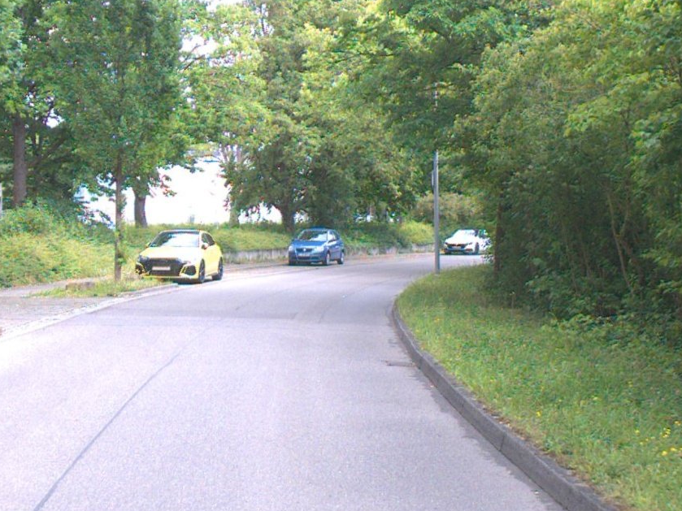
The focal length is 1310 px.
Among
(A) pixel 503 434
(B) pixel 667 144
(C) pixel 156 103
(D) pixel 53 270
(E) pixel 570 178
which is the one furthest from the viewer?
(D) pixel 53 270

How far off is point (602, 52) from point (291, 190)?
47.9 m

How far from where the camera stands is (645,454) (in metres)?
7.79

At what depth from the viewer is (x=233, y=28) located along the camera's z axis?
5070 cm

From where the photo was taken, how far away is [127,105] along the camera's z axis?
101 ft

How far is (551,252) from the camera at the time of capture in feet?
65.4

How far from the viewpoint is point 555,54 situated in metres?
16.7

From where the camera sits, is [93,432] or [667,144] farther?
[667,144]

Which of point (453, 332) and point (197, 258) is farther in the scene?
point (197, 258)

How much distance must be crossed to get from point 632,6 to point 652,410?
3.60 m

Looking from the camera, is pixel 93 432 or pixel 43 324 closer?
pixel 93 432

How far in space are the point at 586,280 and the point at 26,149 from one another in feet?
116

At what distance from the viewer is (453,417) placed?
11470 millimetres

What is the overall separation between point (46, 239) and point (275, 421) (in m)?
27.8

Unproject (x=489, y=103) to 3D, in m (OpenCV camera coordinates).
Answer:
(2.09, -2.05, 18.73)

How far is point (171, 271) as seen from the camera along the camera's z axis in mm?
35312

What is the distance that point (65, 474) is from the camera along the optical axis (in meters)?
8.32

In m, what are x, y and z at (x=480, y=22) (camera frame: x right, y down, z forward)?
(2.34, -3.73, 22.21)

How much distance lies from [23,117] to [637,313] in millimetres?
28825

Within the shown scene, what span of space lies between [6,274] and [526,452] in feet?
80.3

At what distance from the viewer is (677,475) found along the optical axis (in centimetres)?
726

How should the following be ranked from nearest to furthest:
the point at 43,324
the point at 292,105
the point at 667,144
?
the point at 667,144 < the point at 43,324 < the point at 292,105

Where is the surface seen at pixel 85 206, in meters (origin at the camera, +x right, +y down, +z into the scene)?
(-10.24, -1.87, 52.05)
